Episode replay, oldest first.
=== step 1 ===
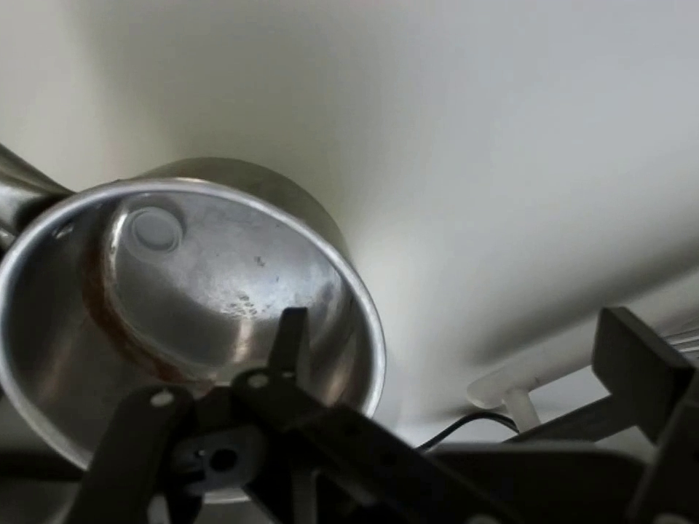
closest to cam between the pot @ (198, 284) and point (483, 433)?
the pot @ (198, 284)
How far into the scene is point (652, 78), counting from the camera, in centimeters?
23.8 centimetres
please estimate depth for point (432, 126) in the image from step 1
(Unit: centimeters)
24.7 centimetres
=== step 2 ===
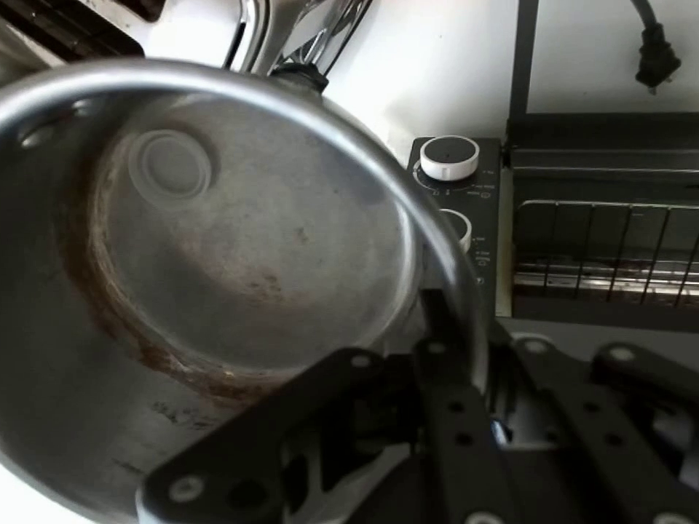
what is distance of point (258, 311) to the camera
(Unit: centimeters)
20.0 centimetres
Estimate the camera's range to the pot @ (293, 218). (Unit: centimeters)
18.3 centimetres
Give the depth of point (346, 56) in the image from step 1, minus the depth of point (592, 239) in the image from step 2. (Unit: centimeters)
-23.1 centimetres
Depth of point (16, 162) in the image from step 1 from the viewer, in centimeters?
18.5 centimetres
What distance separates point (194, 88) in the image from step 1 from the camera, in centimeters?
24.0 centimetres
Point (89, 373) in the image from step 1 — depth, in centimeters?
25.8 centimetres
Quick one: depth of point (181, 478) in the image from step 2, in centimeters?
8.6 centimetres
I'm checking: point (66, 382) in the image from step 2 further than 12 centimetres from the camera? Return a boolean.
true
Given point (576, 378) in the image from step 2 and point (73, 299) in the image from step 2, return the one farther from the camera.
point (73, 299) in the image from step 2
